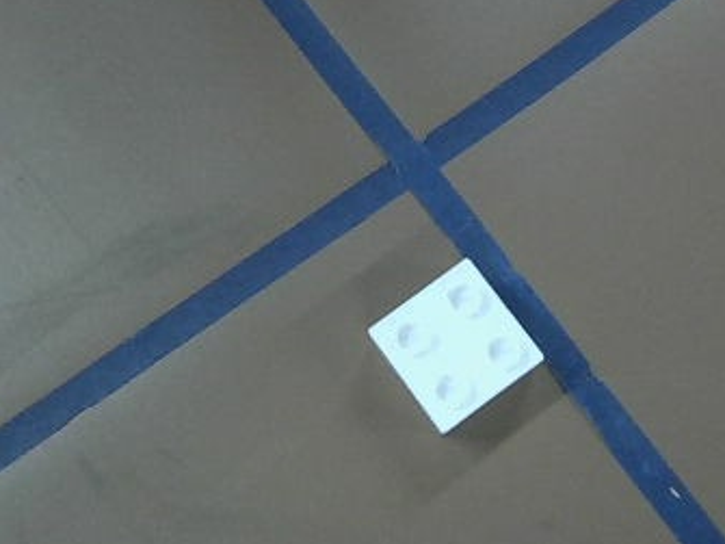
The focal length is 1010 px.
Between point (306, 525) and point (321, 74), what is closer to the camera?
point (306, 525)

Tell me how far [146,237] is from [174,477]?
0.218 ft

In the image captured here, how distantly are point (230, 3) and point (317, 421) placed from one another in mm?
125

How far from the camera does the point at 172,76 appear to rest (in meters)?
0.29

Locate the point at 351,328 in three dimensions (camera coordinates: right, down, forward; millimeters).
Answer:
(-3, 15, 273)

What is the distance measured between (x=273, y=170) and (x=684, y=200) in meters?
0.11

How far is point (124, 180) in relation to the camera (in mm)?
285

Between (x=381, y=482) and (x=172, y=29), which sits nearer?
(x=381, y=482)

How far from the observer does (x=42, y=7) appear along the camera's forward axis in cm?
29.7

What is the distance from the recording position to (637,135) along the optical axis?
0.28 meters

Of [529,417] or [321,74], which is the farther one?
[321,74]

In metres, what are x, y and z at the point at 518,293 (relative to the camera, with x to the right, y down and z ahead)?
(0.042, 0.006, 0.273)

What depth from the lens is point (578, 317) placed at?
272 millimetres

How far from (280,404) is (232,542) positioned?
3.7cm

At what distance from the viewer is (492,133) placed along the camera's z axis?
0.28 meters

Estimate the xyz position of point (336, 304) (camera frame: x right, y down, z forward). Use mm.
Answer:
(-7, 9, 275)

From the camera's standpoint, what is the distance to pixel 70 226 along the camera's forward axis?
0.927 ft

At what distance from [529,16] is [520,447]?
0.402ft

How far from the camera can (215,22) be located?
29.4 cm

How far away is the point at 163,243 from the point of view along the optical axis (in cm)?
28.0

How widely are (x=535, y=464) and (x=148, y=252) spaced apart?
12.0cm
